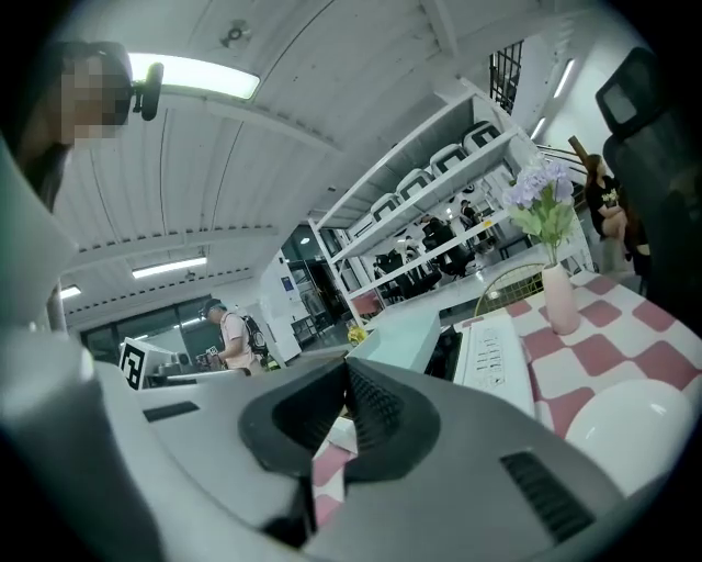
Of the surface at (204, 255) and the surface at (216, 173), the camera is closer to the surface at (216, 173).
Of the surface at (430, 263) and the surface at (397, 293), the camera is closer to the surface at (430, 263).
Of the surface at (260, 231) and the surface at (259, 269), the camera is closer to the surface at (260, 231).
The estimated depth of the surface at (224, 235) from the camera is 226 cm.
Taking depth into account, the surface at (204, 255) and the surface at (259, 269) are 168 cm apart.
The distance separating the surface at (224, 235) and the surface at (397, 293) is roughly 310 cm.
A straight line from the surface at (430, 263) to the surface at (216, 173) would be 308 cm long.
